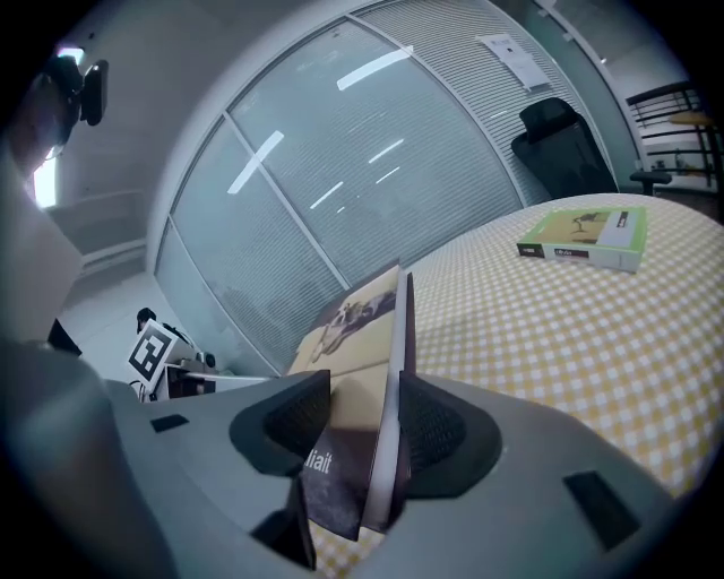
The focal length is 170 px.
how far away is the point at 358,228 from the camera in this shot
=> 86.9 cm
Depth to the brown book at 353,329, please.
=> 13.2 cm
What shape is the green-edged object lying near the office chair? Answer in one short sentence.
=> It is a flat rectangular box shape.
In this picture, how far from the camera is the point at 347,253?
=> 92.4 cm
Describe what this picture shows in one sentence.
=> A grey and black gripper holds a brown and tan book over a checked cloth in an office-like room, with a green-edged item lying further back and a black chair behind it.
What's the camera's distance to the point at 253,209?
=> 90.7 cm
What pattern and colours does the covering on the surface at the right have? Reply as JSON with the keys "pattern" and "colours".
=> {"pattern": "checked", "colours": ["yellow", "white", "grey"]}
